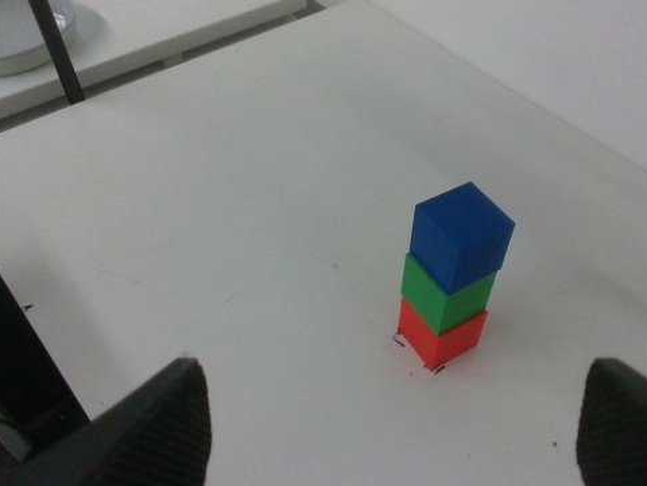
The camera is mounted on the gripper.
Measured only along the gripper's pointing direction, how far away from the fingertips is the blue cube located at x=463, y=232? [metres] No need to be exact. Still 0.28 m.
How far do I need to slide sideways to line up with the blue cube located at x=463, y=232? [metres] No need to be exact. My estimate is 0.06 m right.
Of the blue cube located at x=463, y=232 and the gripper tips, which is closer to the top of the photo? The blue cube located at x=463, y=232 is nearer the top of the photo than the gripper tips.
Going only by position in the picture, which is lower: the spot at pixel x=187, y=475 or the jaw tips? In the picture, the spot at pixel x=187, y=475 appears lower than the jaw tips.
